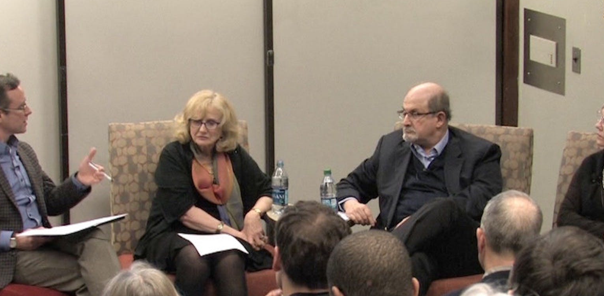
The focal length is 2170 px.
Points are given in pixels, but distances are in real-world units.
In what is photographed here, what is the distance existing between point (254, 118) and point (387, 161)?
1.70 meters

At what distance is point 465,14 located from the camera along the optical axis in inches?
485

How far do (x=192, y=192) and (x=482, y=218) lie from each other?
3.15 meters

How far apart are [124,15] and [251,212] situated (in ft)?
5.40

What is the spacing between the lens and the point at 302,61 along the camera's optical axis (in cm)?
1183

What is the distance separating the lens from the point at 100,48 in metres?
10.9

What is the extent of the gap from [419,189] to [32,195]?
1.80 meters

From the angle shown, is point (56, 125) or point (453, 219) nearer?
point (453, 219)

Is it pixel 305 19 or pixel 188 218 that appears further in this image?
pixel 305 19

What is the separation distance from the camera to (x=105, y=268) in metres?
9.07

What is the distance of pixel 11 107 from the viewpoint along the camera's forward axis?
360 inches

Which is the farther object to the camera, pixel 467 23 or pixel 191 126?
pixel 467 23

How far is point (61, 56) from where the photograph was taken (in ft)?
35.4

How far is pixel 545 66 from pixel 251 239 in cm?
332

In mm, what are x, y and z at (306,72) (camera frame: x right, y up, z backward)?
(26, 411, -11864)

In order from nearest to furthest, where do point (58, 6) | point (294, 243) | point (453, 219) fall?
point (294, 243), point (453, 219), point (58, 6)

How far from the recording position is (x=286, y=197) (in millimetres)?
10489

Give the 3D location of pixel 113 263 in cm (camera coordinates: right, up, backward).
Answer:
(-80, -49, -917)

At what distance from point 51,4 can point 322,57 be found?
1.75 metres

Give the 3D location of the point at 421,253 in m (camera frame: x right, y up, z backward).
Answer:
(0.49, -0.43, -8.91)

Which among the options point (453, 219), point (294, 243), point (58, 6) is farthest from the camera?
point (58, 6)

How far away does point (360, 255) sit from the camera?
16.2 ft

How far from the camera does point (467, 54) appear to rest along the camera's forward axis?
487 inches
